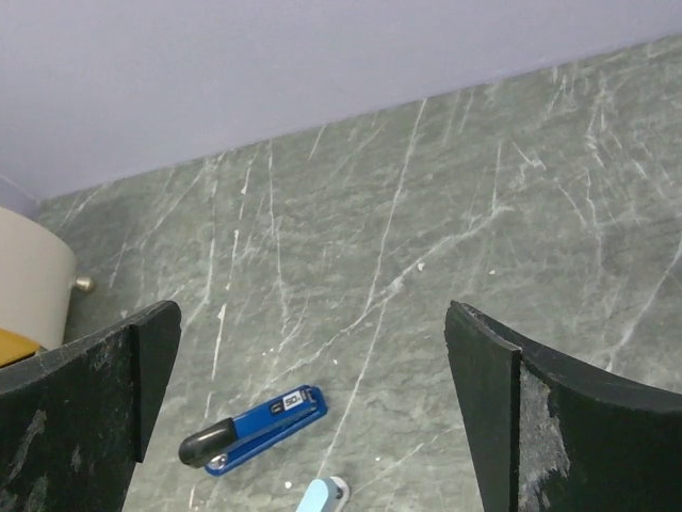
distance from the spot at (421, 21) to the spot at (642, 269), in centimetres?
35.6

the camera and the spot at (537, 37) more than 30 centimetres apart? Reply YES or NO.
YES

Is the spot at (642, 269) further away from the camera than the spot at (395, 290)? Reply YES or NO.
NO

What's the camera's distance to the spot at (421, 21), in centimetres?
53.8

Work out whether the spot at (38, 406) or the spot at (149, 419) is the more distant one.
spot at (149, 419)

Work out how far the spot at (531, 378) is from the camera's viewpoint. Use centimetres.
8.6

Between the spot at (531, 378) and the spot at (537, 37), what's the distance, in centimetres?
57.7

